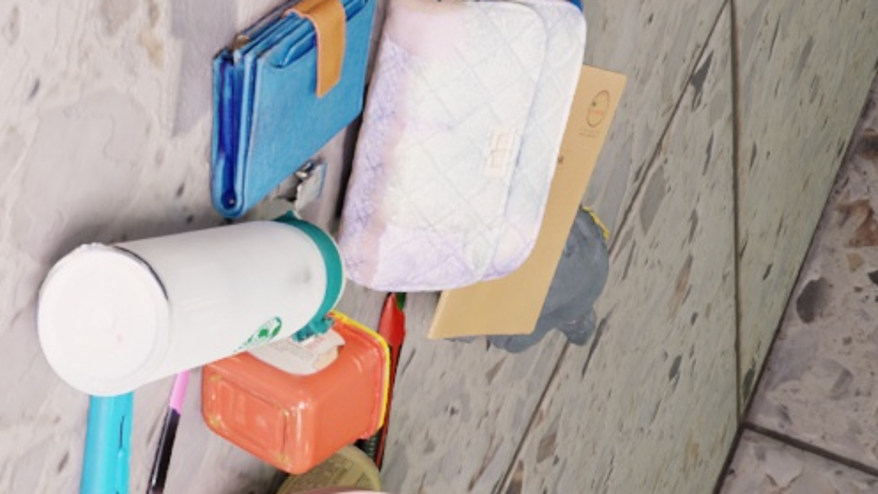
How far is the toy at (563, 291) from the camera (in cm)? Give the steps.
Edges: (591, 210), (495, 348)
Actual span parallel to the image plane ≈ 13.7 cm
Apparent span = √((591 − 495)² + (348 − 210)²) = 168 px
Focal length ≈ 1620 px
Depth = focal length × actual span ÷ apparent span = 1620 × 13.7 ÷ 168 = 132.1 cm
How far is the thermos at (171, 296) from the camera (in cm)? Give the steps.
Edges: (36, 329), (342, 284)
Actual span parallel to the image plane ≈ 15.5 cm
Apparent span = √((342 − 36)² + (329 − 284)²) = 309 px
Depth = focal length × actual span ÷ apparent span = 1620 × 15.5 ÷ 309 = 81.3 cm
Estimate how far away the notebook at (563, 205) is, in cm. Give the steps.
Edges: (622, 73), (455, 339)
Actual span parallel to the image plane ≈ 22.2 cm
Apparent span = √((622 − 455)² + (339 − 73)²) = 314 px
Depth = focal length × actual span ÷ apparent span = 1620 × 22.2 ÷ 314 = 114.5 cm
